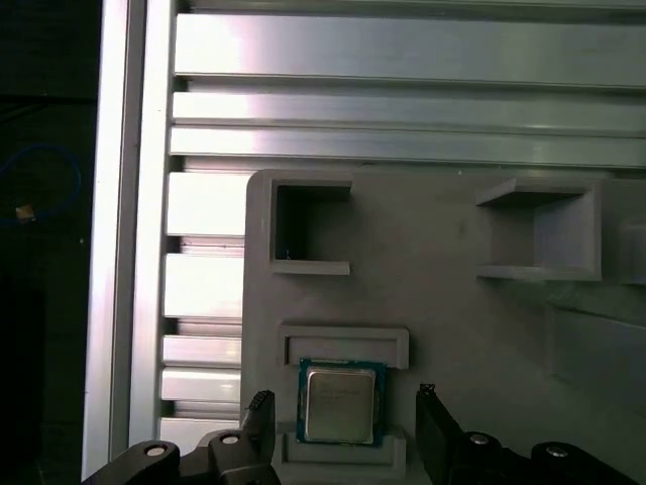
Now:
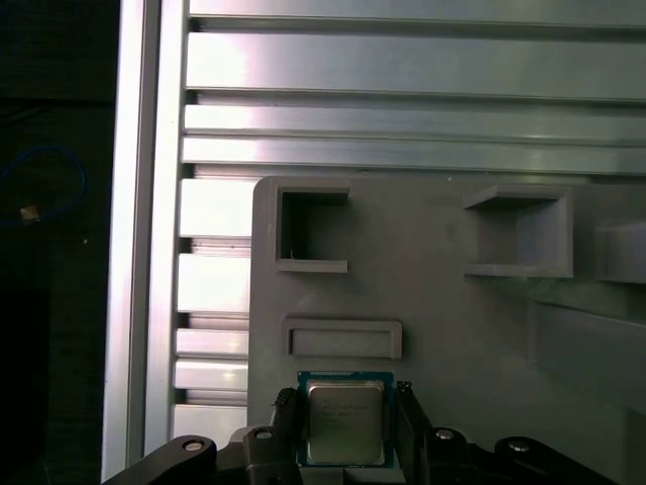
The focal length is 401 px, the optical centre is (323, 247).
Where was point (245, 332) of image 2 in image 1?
[238, 340]
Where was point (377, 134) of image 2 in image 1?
[381, 125]
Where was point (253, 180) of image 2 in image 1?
[247, 173]
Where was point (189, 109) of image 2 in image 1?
[177, 97]
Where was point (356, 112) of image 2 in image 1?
[359, 100]
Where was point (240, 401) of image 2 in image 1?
[232, 414]
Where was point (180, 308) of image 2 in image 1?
[167, 313]
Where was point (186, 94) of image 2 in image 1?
[174, 81]
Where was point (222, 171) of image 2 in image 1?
[213, 164]
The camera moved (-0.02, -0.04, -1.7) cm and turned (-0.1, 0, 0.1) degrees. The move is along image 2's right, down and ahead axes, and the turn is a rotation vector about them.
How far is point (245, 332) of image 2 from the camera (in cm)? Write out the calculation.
In image 1: (238, 340)
Lens distortion: small
Without the rotation = (238, 340) rotated by (0.1, 0, -0.1) degrees = (238, 339)
Parallax in x = 238 − 245 = -7 px, too small to triangulate
Depth ≈ 21.1 cm
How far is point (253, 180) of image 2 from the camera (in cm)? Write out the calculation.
In image 1: (247, 173)
Lens distortion: small
Without the rotation = (247, 173) rotated by (0.1, 0, -0.1) degrees = (247, 172)
Parallax in y = 172 − 180 = -8 px, too small to triangulate
Depth ≈ 21.4 cm
